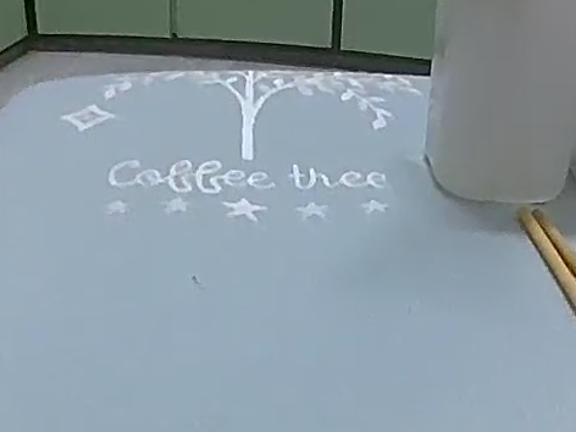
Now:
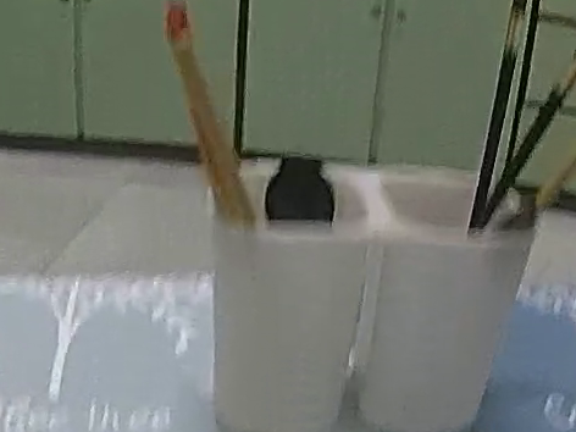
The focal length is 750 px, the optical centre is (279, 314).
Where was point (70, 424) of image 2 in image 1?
[272, 182]
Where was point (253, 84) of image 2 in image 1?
out of view
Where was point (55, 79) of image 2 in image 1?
out of view
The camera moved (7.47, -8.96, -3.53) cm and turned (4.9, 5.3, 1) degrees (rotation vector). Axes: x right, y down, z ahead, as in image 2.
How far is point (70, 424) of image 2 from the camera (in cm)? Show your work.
Same point in image 1: (272, 182)
Lens distortion: too large to triangulate
Depth by eye ≈ 38.3 cm
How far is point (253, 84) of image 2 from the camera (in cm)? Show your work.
Same point in image 1: out of view, so can't triangulate
Depth by eye ≈ 192.8 cm
